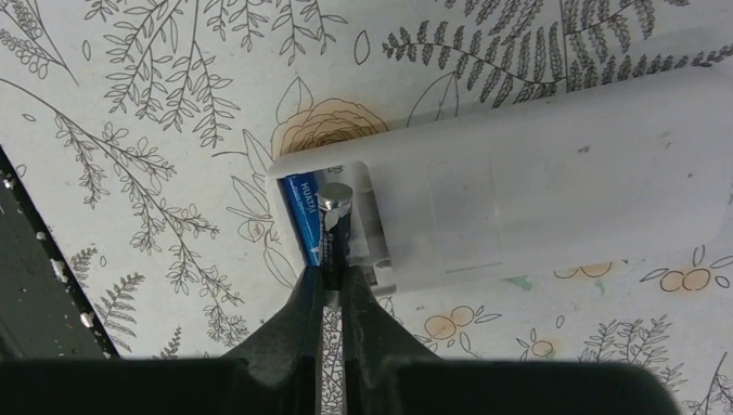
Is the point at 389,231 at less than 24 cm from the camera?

yes

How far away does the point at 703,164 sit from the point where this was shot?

0.133 m or so.

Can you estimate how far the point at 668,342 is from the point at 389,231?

Best guess: 0.125 m.

